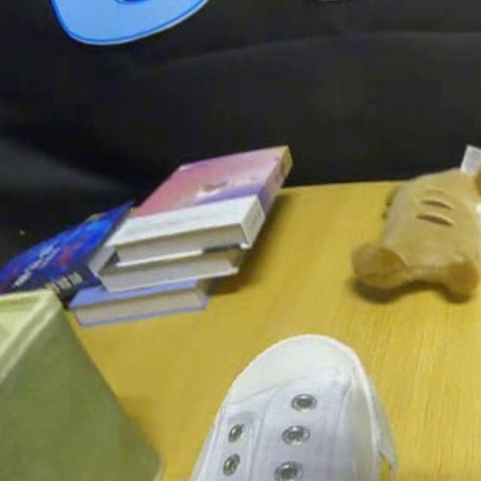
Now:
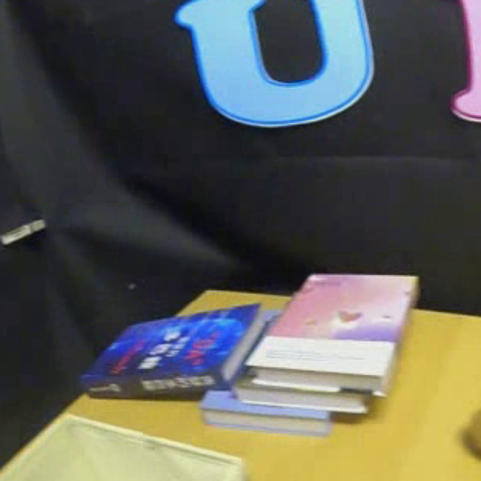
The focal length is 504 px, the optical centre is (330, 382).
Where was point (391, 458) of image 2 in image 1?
[271, 317]
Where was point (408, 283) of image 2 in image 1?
[277, 152]
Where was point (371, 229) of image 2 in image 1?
[241, 121]
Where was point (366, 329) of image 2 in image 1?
[229, 192]
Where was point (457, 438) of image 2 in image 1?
[344, 286]
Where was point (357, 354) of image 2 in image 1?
[217, 212]
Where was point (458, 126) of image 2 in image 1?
[313, 7]
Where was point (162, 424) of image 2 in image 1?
hidden
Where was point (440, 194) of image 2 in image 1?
[303, 73]
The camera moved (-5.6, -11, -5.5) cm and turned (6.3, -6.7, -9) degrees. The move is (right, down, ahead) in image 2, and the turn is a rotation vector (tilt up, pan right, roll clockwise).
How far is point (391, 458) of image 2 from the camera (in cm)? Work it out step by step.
Same point in image 1: (271, 317)
Lens distortion: too large to triangulate
Depth ≈ 51.8 cm
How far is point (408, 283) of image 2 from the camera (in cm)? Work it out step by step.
Same point in image 1: (277, 152)
Lens distortion: too large to triangulate
Depth ≈ 66.3 cm
